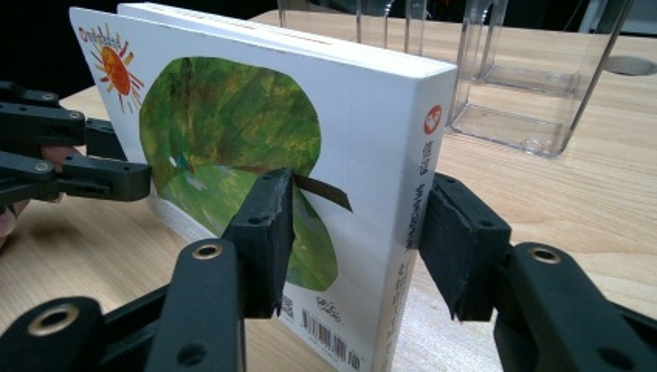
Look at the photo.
[request] Say which is more distant from the camera: the spot at x=468, y=110 or the spot at x=360, y=182.
[reply] The spot at x=468, y=110 is farther.
[request] Say which is nearer to the lens: the spot at x=409, y=273 or the spot at x=591, y=323.
[reply] Should be the spot at x=591, y=323.
[request] How far does the spot at x=140, y=329 lie from the point of view of this shot? In inches, please.
[reply] The camera is 2.6 inches from the spot at x=140, y=329.
[request] What's the length of the vector from the spot at x=341, y=304 to the spot at x=140, y=329? In inches, please.
[reply] 2.4 inches
[request] Does the spot at x=341, y=304 or the spot at x=608, y=87 sit farther from the camera?
[reply] It would be the spot at x=608, y=87.
[request] Let me check the distance from the spot at x=591, y=323 to the spot at x=360, y=182. In inches, please.
[reply] roughly 2.0 inches
[request] dist the spot at x=409, y=273 to the spot at x=468, y=110? In inches, please.
[reply] roughly 9.0 inches
